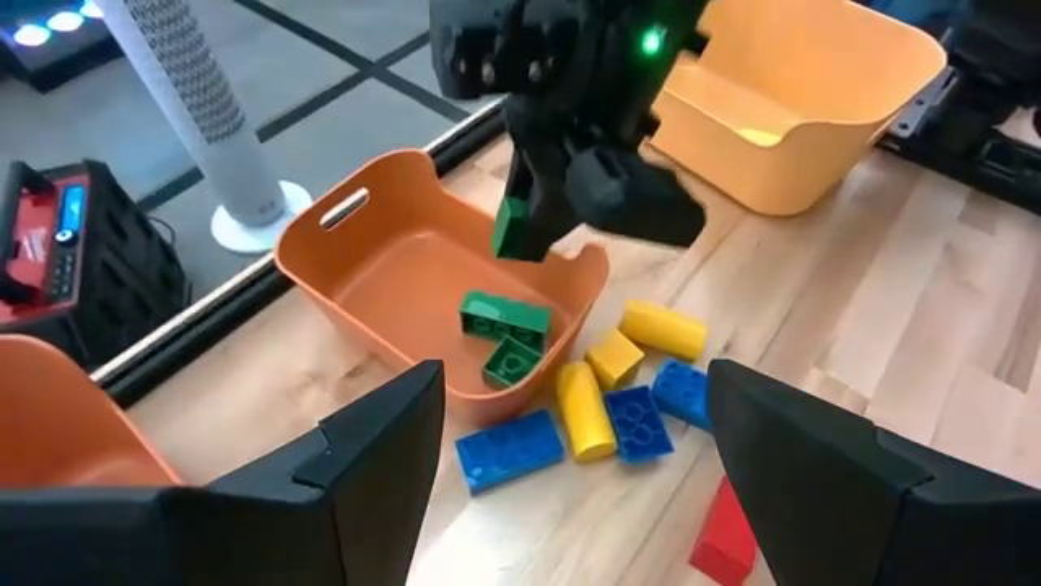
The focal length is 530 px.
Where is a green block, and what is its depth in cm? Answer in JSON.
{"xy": [496, 316], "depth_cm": 37.7}
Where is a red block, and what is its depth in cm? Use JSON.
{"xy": [724, 547], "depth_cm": 29.9}
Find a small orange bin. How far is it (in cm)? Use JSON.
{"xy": [387, 267], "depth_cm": 44.1}
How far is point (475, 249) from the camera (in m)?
0.443
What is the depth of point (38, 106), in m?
1.930
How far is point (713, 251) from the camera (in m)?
0.462
